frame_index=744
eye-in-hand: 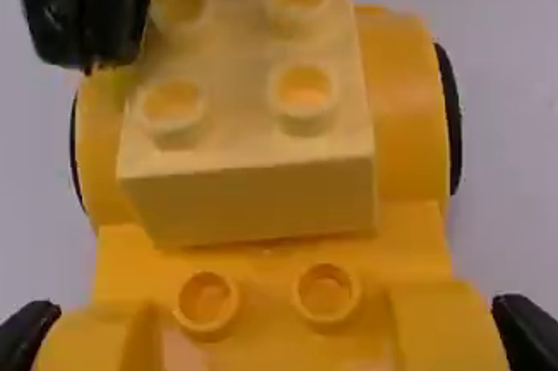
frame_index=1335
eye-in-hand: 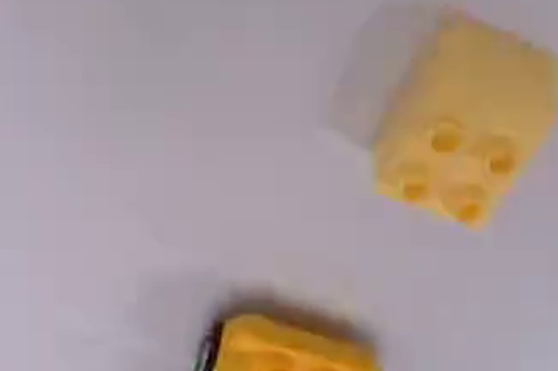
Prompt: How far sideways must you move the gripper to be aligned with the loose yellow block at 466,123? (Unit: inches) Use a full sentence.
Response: Measured sideways from the fingers, the position of the loose yellow block at 466,123 is 1.8 inches right.

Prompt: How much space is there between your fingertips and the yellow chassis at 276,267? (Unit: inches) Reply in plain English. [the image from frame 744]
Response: Distance from the fingertips to the yellow chassis at 276,267: 0.4 inches.

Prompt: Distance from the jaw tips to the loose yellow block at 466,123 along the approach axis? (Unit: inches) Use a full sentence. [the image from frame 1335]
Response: The forward offset of the loose yellow block at 466,123 from the gripper's fingertips along the gripper's pointing direction is 3.0 inches.

